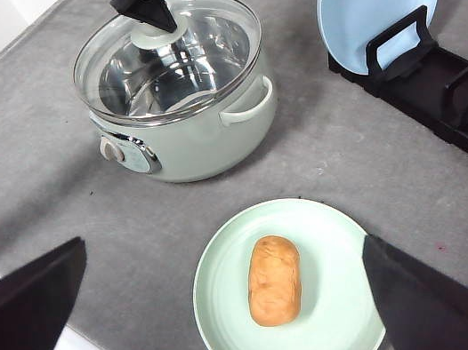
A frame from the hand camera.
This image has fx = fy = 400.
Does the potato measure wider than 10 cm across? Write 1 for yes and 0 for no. 0
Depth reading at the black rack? Approximately 54.2 cm.
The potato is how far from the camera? Approximately 39.4 cm.
